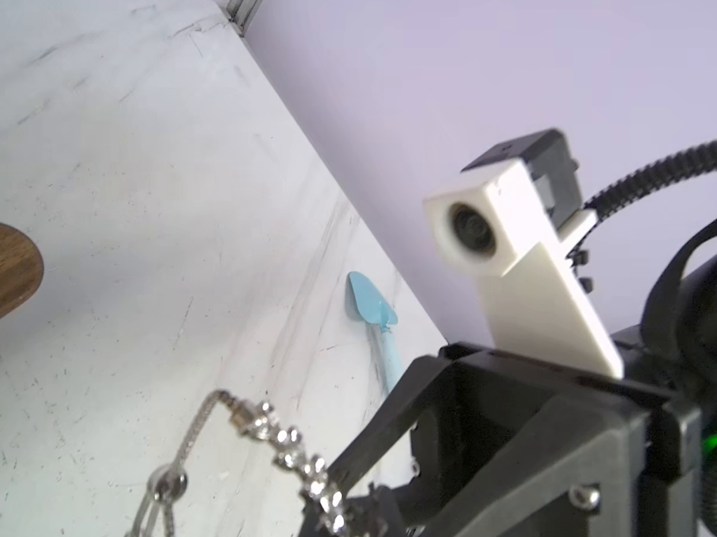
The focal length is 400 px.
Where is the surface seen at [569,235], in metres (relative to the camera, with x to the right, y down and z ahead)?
(0.071, -0.010, 0.136)

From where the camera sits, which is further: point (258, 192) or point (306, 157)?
point (306, 157)

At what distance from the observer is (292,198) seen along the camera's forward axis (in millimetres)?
553

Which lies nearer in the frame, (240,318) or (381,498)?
(381,498)

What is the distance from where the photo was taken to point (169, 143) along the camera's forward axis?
1.488ft

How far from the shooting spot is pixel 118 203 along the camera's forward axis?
0.378 m

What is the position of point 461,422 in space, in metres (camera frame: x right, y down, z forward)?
(0.044, 0.062, 0.169)

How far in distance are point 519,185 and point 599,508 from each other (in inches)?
3.59

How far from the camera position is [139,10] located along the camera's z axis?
520 millimetres

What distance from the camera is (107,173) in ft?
1.264

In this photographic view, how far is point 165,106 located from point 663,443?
53.0 cm

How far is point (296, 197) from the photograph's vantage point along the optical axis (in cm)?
56.1

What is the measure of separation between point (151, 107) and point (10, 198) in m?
0.189

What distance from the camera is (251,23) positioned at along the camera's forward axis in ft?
2.335

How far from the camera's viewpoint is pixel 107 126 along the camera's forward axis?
1.340 ft

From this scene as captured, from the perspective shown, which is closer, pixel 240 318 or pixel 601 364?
pixel 601 364

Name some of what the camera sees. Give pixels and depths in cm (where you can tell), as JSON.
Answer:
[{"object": "silver jewelled chain", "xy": [283, 436]}, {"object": "light blue spoon", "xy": [372, 309], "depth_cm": 52.1}]

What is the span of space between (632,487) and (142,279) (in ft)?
1.219
